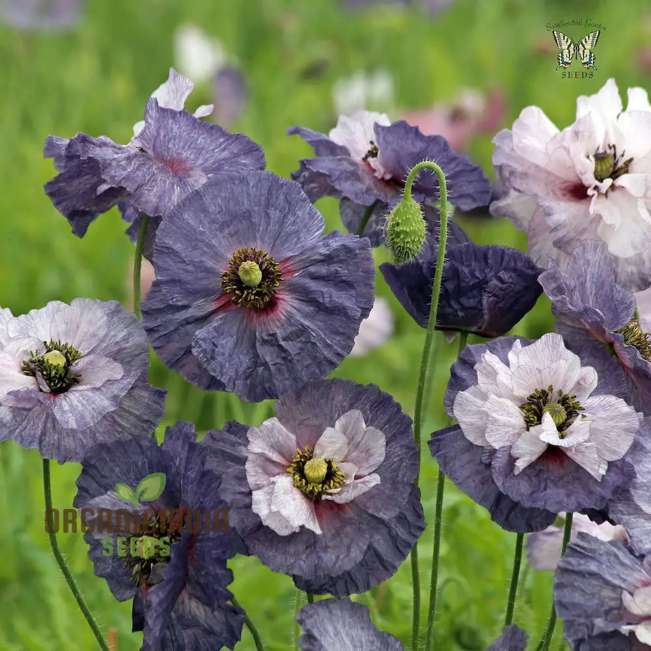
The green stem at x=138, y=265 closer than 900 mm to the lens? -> yes
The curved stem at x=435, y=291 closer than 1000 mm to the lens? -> yes
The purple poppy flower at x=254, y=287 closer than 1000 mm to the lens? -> yes
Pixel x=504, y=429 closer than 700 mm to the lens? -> yes
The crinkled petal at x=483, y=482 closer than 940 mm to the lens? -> yes
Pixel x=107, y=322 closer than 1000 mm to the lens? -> yes
